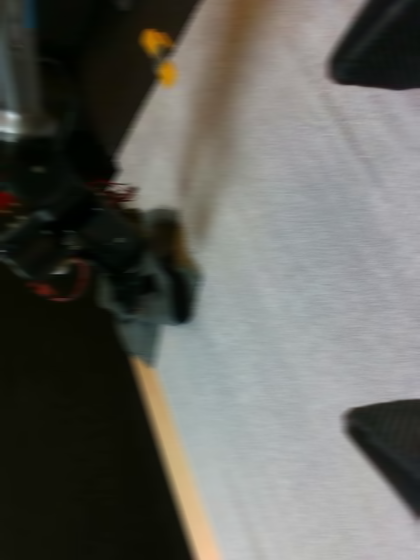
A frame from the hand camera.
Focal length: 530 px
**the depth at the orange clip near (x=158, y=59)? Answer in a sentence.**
The camera sees the orange clip near (x=158, y=59) at a depth of 70.4cm.

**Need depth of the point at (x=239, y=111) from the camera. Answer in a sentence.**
The estimated depth of the point at (x=239, y=111) from the camera is 57.2cm.

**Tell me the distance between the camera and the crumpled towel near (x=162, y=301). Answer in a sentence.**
The distance from the camera to the crumpled towel near (x=162, y=301) is 64.4cm.

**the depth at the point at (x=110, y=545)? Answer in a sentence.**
The camera's distance to the point at (x=110, y=545) comes out to 65.2cm.

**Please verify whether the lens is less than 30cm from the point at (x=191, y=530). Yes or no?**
no

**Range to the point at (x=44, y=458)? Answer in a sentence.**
Seen from the camera, the point at (x=44, y=458) lies at a depth of 66.4cm.

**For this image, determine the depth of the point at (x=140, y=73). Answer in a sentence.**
The scene depth at the point at (x=140, y=73) is 76.0cm.

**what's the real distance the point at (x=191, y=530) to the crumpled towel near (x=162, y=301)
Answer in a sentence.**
The distance from the point at (x=191, y=530) to the crumpled towel near (x=162, y=301) is 26.2cm.

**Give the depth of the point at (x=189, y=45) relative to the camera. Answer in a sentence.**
The point at (x=189, y=45) lies at roughly 65.1cm from the camera.

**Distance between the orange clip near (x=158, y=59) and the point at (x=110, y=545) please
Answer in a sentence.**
A string stretched from the orange clip near (x=158, y=59) to the point at (x=110, y=545) would measure 61.5cm.

